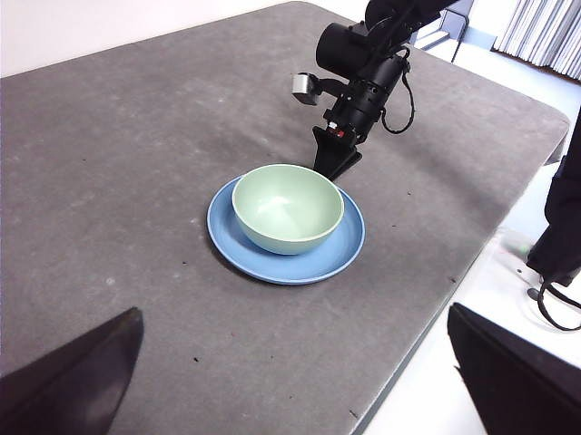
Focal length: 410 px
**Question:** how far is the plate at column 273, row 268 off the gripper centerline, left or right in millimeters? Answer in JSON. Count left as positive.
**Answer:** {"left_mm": 29}

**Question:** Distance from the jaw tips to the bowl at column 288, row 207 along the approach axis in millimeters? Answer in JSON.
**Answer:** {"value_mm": 429}

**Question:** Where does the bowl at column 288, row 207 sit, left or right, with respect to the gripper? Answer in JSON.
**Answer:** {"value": "left"}

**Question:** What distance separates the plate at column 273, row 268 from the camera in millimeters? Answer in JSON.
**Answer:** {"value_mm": 489}

